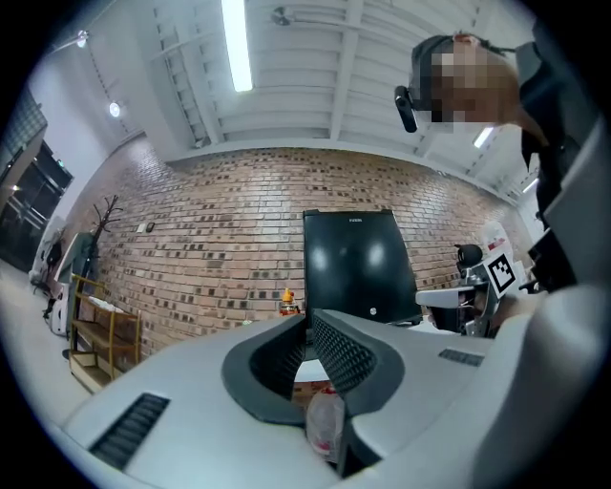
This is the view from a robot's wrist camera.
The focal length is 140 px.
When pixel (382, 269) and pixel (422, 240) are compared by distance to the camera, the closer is pixel (382, 269).
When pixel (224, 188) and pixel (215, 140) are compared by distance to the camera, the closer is pixel (224, 188).
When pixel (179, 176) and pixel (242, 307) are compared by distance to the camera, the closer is pixel (242, 307).
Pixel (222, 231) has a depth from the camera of 93 cm.
